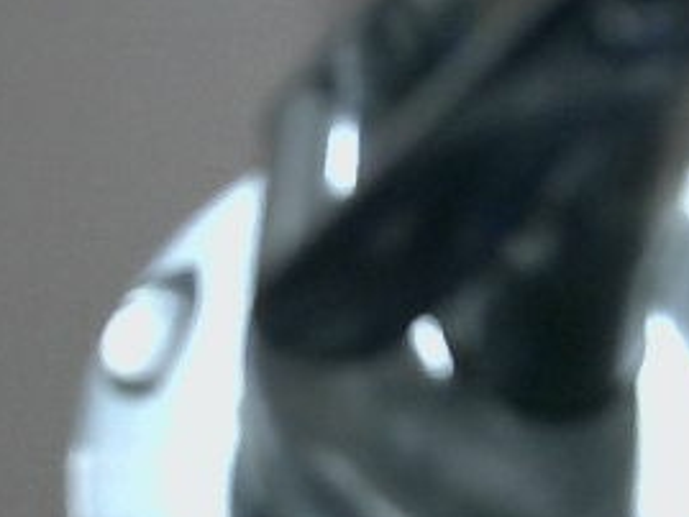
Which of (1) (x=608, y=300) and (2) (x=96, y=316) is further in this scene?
(2) (x=96, y=316)

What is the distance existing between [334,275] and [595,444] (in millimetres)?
37

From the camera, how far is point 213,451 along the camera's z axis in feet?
0.508

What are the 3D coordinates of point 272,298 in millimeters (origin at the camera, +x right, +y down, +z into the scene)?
(-8, 4, 130)

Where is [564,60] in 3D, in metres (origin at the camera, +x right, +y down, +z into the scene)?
(0.019, -0.017, 0.103)

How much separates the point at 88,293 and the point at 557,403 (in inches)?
6.71

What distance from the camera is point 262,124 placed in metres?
0.316

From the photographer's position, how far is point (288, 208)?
0.128 meters

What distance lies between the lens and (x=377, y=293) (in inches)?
4.97

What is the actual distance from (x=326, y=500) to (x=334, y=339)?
0.74 inches

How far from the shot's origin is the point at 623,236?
0.382 ft

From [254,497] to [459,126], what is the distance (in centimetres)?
5.9

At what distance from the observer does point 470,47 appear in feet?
0.352

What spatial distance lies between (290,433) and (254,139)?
0.188 meters

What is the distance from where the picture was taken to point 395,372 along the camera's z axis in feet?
0.464

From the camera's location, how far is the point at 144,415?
0.532 ft

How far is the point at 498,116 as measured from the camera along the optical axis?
10.8 cm

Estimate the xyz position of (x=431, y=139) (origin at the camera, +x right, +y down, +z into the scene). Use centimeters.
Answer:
(0.8, -1.1, 11.1)

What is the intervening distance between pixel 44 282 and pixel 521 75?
0.200m
